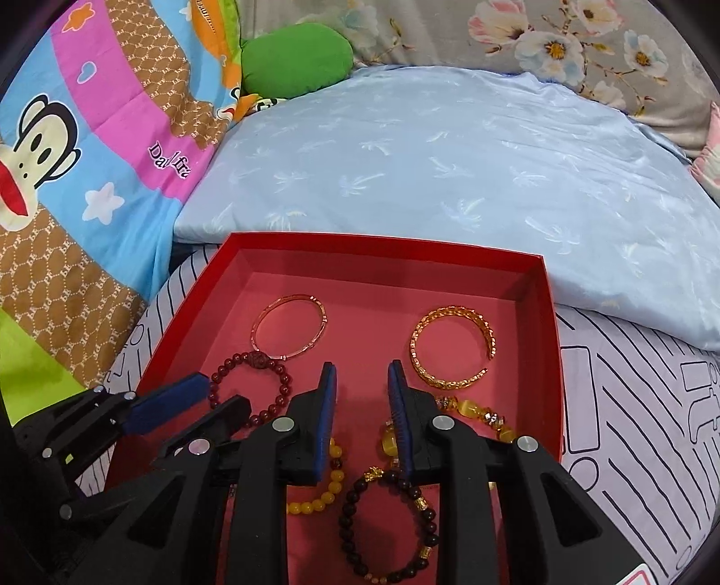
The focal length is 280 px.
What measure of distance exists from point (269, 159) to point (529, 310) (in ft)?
1.10

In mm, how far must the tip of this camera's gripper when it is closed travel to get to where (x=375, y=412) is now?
42

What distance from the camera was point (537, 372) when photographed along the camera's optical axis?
13.1cm

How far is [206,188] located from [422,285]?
0.30m

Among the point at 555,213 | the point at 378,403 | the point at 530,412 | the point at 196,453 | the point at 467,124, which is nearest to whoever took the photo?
the point at 196,453

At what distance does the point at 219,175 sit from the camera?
1.035ft

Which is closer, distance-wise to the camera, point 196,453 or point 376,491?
point 196,453

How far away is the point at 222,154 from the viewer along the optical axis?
1.201ft

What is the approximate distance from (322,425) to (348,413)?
8.5 cm

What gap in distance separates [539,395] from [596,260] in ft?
0.41

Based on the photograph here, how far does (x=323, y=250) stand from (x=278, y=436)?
0.15 m

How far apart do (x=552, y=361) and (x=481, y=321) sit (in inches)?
2.54

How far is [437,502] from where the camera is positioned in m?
0.12

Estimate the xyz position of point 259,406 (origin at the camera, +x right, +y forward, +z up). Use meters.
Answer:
(-0.068, 0.171, -0.070)

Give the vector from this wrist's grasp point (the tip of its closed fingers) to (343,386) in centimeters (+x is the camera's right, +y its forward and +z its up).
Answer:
(-1.3, 4.3, -1.7)

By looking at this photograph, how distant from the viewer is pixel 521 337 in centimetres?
16.5

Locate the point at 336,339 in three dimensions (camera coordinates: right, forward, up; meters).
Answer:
(-0.017, 0.193, -0.026)

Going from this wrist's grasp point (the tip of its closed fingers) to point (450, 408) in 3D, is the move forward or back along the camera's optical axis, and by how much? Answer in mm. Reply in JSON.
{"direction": "forward", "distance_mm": 20}

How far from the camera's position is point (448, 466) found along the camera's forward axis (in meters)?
0.06

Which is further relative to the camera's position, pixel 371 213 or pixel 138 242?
pixel 138 242

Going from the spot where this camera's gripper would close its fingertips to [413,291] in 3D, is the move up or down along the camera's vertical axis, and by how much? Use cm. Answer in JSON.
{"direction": "up", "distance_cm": 4.5}

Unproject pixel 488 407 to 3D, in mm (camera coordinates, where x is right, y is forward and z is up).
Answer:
(76, 146, -62)

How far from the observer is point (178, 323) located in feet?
0.55

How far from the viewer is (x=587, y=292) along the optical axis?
0.15 m

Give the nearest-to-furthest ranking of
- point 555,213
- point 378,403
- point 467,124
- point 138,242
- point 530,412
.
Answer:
1. point 530,412
2. point 378,403
3. point 555,213
4. point 138,242
5. point 467,124

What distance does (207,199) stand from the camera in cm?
28.3

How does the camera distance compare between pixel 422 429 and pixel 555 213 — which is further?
pixel 555 213
